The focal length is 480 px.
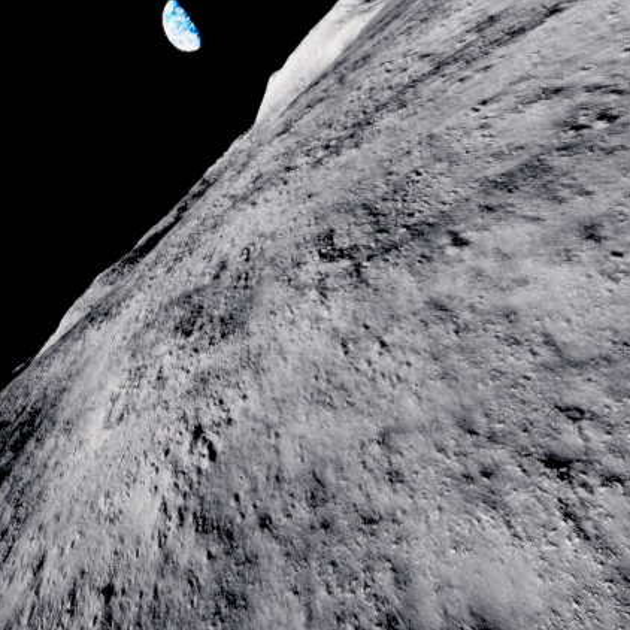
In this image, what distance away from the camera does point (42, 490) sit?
31.0 m

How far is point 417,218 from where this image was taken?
59.1 ft

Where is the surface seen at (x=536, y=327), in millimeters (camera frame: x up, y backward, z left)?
(-281, -10755, -5153)

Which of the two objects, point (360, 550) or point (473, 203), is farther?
point (473, 203)

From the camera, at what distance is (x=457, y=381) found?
11.4m

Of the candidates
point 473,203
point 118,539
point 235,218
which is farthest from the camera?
point 235,218

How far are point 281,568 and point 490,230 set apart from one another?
10.9 m

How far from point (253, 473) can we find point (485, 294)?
8619 mm

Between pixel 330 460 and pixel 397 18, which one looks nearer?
pixel 330 460

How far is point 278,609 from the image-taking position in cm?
1078

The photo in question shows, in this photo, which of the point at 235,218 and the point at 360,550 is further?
the point at 235,218

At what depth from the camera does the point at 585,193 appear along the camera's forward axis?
12.4 meters

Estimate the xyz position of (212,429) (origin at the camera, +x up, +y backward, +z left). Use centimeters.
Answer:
(-424, -1840, 377)

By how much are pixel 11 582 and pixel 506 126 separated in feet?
96.1

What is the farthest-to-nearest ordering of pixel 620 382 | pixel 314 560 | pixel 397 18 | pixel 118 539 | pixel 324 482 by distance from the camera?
pixel 397 18 → pixel 118 539 → pixel 324 482 → pixel 314 560 → pixel 620 382

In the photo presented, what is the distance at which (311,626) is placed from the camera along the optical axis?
9935 mm

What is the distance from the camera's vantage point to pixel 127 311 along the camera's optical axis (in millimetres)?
57736

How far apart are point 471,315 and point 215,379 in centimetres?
1252

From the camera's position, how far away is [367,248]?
63.3 ft

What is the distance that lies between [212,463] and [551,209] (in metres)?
13.4

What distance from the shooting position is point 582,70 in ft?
53.6

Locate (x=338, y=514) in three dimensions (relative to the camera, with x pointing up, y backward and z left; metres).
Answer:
(-4.63, -11.33, -0.58)

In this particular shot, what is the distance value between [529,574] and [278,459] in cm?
799
